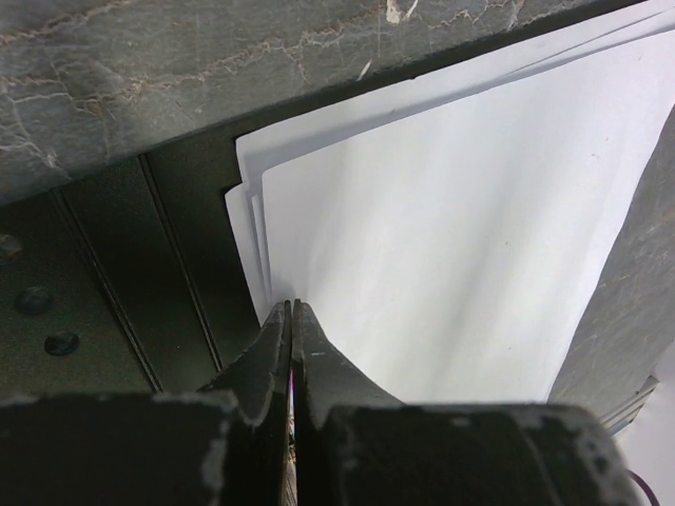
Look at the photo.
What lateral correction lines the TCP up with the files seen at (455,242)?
6.7 centimeters right.
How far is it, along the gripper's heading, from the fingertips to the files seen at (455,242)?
4.2 centimeters.
